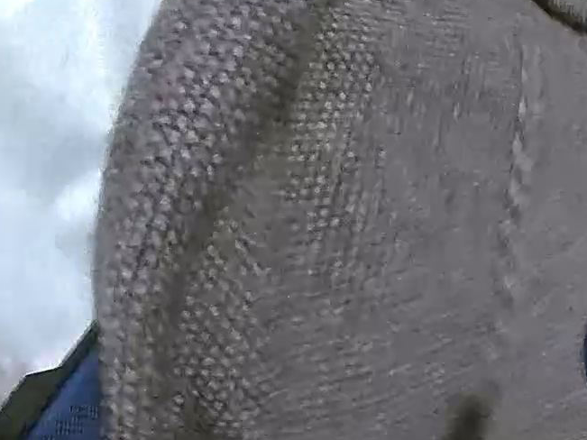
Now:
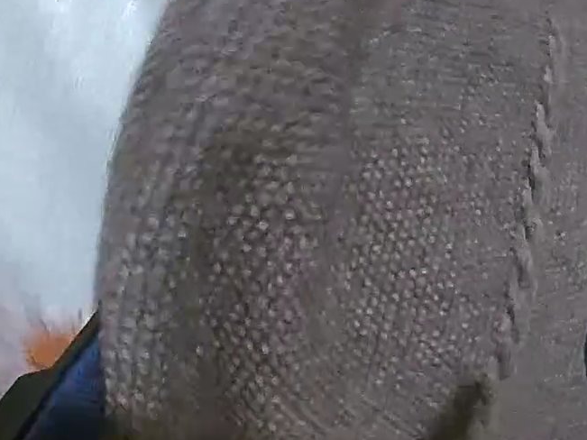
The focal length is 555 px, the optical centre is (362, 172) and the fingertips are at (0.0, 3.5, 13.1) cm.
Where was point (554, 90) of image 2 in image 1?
[531, 120]
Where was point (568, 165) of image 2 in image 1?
[551, 192]
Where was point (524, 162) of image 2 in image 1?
[504, 192]
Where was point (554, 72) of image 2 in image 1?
[529, 102]
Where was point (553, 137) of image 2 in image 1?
[532, 166]
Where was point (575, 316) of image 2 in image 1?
[570, 340]
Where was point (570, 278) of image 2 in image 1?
[561, 302]
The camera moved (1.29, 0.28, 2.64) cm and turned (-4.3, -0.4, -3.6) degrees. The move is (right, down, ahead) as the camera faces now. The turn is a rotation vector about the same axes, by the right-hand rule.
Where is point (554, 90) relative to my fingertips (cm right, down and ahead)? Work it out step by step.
In image 1: (531, 120)
Lens distortion: too large to triangulate
Estimated depth ≈ 15.1 cm
Right of the camera ≈ 5.5 cm
Down from the camera ≈ -2.3 cm
Offset = (right, down, depth) - fingertips = (5.5, -2.3, 15.1) - (0.0, 3.5, 13.1) = (5.5, -5.8, 2.0) cm
Between the fingers? no
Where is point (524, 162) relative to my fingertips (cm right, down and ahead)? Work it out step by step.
In image 1: (504, 192)
Lens distortion: too large to triangulate
Estimated depth ≈ 13.7 cm
Right of the camera = (x - centre x) · depth / focal length = (524 - 362) · 13.7 / 555 = 4.0 cm
Down from the camera = (y - centre y) · depth / focal length = (162 - 172) · 13.7 / 555 = -0.2 cm
Offset = (right, down, depth) - fingertips = (4.0, -0.2, 13.7) - (0.0, 3.5, 13.1) = (4.0, -3.7, 0.6) cm
Between the fingers? no
